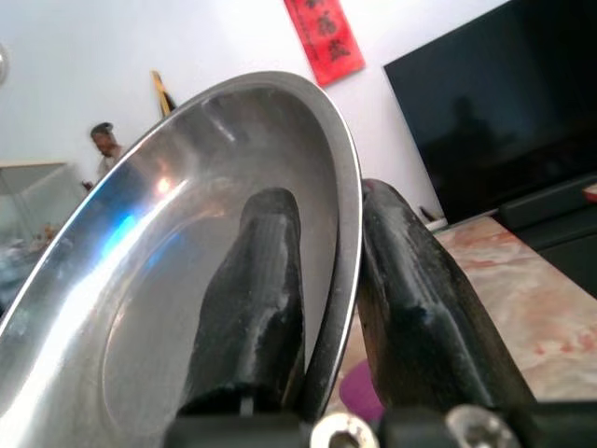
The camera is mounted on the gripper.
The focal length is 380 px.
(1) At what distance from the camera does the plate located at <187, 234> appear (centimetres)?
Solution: 19.5 centimetres
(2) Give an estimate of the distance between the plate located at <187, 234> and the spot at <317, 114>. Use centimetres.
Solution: 11.2 centimetres
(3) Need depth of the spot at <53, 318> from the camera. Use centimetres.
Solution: 19.8 centimetres
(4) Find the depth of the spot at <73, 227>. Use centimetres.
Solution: 21.1 centimetres
